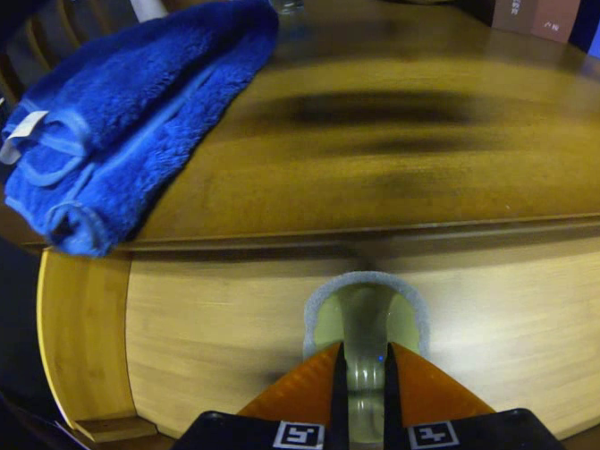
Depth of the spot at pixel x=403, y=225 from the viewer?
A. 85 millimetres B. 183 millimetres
A.
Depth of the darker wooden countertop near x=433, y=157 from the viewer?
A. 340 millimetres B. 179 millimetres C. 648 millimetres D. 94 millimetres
D.
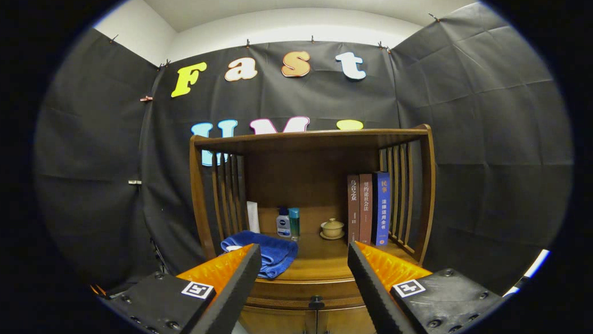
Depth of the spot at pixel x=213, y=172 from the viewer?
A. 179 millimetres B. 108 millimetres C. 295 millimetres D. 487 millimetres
D.
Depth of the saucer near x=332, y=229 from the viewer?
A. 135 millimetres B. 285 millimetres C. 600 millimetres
C.
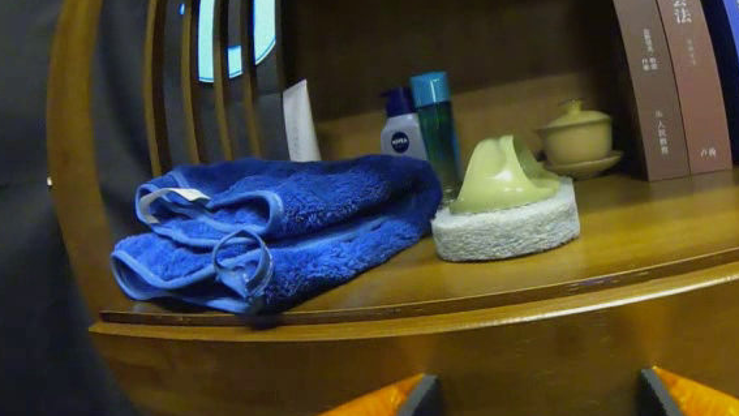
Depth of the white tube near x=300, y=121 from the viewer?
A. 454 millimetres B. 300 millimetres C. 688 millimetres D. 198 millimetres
A.
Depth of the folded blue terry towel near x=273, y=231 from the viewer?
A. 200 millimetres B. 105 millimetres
A.
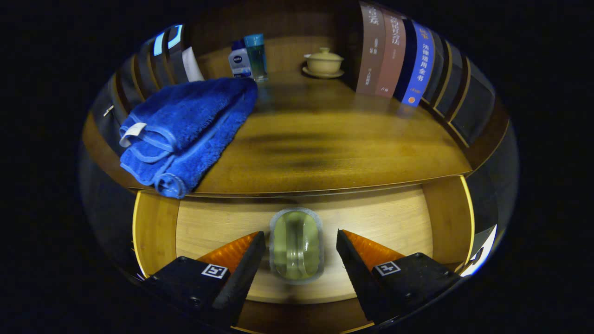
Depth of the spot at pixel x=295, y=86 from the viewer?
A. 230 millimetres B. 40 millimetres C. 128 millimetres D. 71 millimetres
A.
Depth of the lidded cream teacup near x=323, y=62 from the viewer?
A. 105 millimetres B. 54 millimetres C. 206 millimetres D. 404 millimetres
C.
